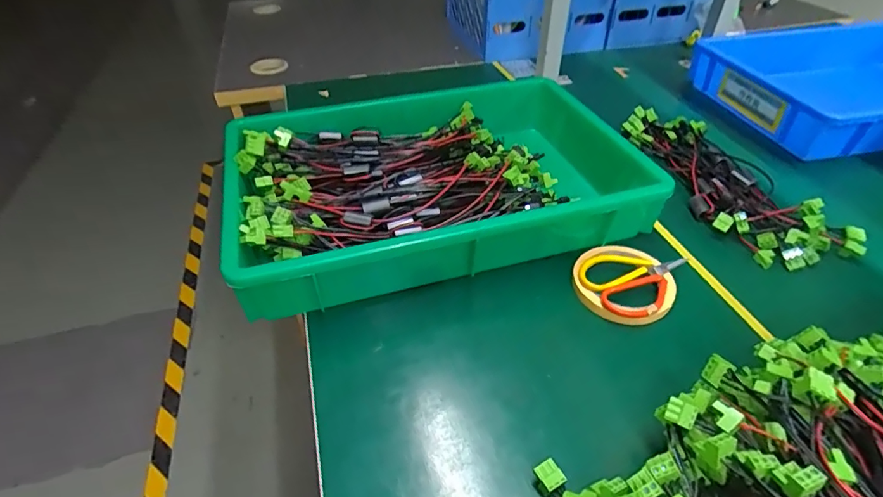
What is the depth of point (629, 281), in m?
0.47
